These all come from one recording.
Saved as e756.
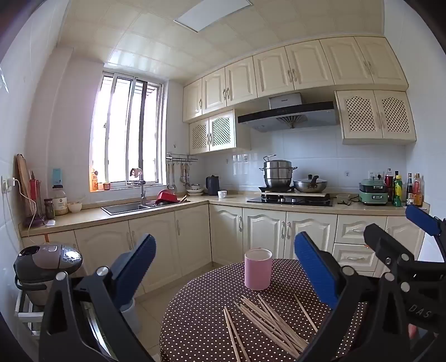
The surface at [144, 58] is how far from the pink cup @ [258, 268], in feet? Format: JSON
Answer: {"result_ft": 7.3}
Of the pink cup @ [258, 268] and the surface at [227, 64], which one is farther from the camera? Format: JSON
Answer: {"result": "surface at [227, 64]"}
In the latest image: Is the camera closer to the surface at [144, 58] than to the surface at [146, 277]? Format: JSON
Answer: {"result": false}
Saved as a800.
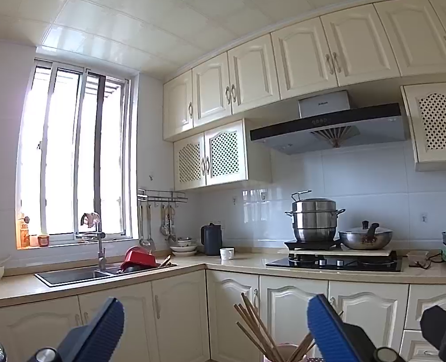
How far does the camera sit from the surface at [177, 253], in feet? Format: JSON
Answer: {"result_ft": 7.1}
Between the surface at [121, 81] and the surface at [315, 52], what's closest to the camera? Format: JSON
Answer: {"result": "surface at [315, 52]"}
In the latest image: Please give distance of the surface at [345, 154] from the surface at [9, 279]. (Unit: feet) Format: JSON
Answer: {"result_ft": 7.6}
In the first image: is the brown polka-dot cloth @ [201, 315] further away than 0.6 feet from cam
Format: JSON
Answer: {"result": true}
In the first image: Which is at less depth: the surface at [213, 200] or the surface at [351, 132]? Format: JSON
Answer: {"result": "surface at [351, 132]"}
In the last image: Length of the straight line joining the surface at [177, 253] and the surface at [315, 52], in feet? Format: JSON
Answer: {"result_ft": 6.1}
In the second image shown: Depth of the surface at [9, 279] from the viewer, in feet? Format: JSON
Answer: {"result_ft": 3.7}
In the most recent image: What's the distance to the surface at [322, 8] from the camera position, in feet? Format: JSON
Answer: {"result_ft": 4.9}
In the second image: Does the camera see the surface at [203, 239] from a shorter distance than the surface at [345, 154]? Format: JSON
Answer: {"result": false}
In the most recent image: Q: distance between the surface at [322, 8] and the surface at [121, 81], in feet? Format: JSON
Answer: {"result_ft": 5.9}
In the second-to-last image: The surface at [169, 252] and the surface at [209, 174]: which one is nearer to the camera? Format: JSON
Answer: {"result": "surface at [169, 252]"}
